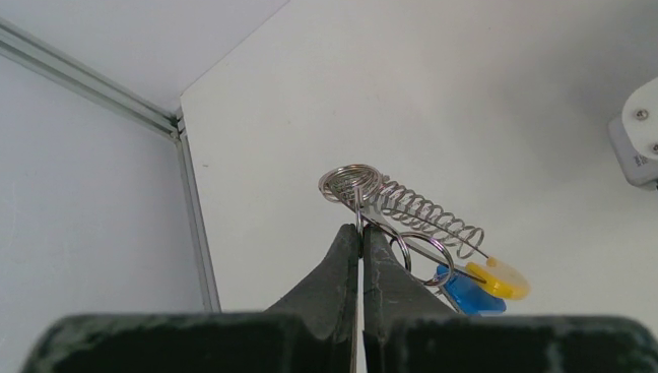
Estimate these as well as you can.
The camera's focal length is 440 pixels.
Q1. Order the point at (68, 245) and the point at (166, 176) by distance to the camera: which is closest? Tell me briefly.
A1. Should be the point at (68, 245).

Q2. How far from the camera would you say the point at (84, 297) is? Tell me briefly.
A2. 49.9 cm or so.

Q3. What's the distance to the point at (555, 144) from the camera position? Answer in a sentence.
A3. It's about 38.6 cm away.

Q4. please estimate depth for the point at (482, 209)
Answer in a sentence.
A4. The camera is 40.5 cm from the point at (482, 209).

